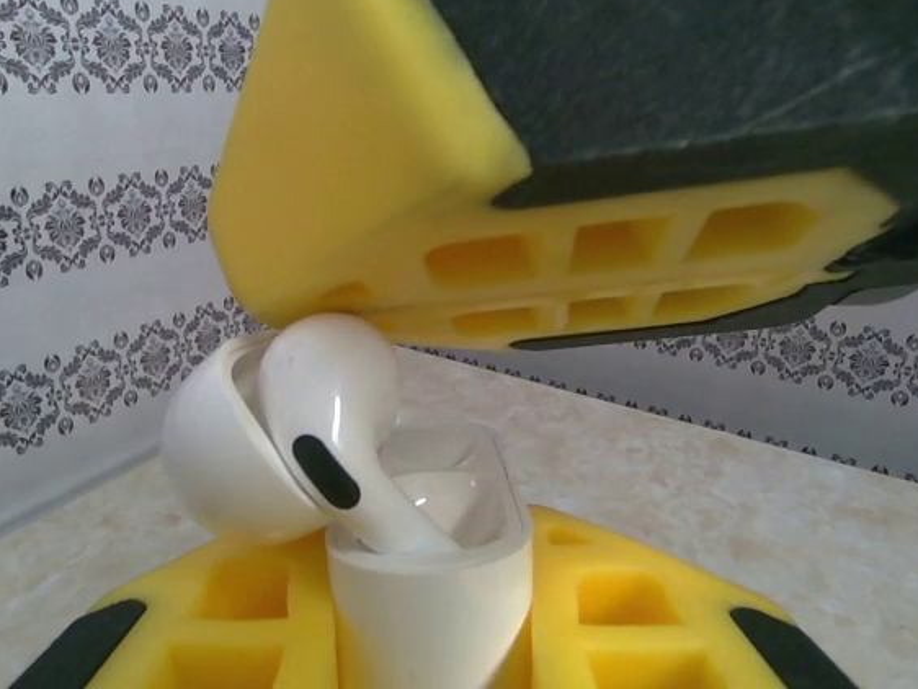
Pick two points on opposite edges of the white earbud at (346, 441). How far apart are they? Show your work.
Physical size ≈ 2.5 cm
Opposite edges: (306, 318), (383, 552)
Apparent size = sqrt((383 - 306)^2 + (552 - 318)^2) = 246 px
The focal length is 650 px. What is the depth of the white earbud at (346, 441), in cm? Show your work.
Depth = focal length * physical size / apparent size = 650 * 2.5 / 246 = 6.6 cm
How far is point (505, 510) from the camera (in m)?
0.076
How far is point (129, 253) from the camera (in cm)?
54.6
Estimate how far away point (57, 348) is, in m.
0.507
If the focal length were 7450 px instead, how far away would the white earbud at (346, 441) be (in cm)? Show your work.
Depth = focal length * physical size / apparent size = 7450 * 2.5 / 246 = 75.7 cm
